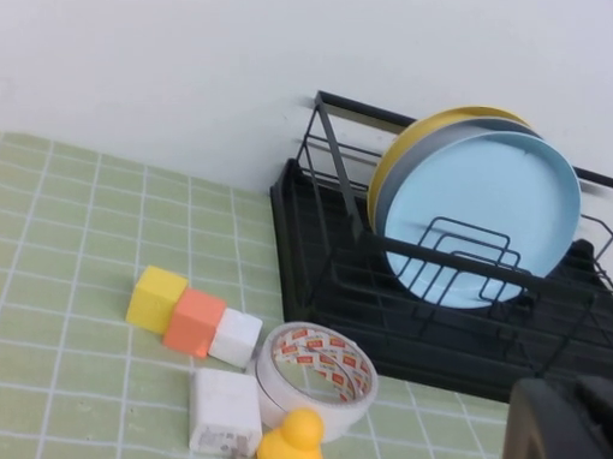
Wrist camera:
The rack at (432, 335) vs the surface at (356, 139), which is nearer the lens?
It looks like the rack at (432, 335) is nearer.
